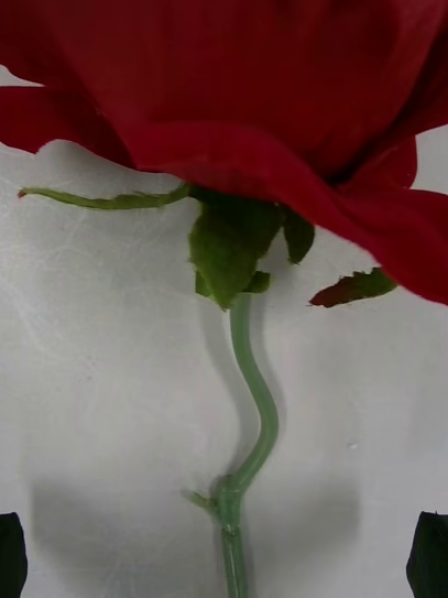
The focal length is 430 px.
How far from the camera would you say the surface at (254, 554) is? Tell me briefly.

The scene depth at the surface at (254, 554) is 121 mm.

What's the camera depth reading for the stem at (269, 424)? Answer in a sentence.

Relative to the camera, the stem at (269, 424) sits at a depth of 115 mm.

Is the gap between the camera and the surface at (227, 243) smaller than 100 mm? (yes/no)

Yes

Find the depth of the surface at (109, 590). Answer in a sentence.

From the lens, the surface at (109, 590) is about 118 mm away.

How far off is the surface at (192, 436) from whoever took this picture? Answer in a sentence.

The surface at (192, 436) appears at a camera distance of 113 mm.

How far off is the surface at (260, 506) from whoever took this picture? Answer in a sentence.

The distance between the camera and the surface at (260, 506) comes out to 118 mm.

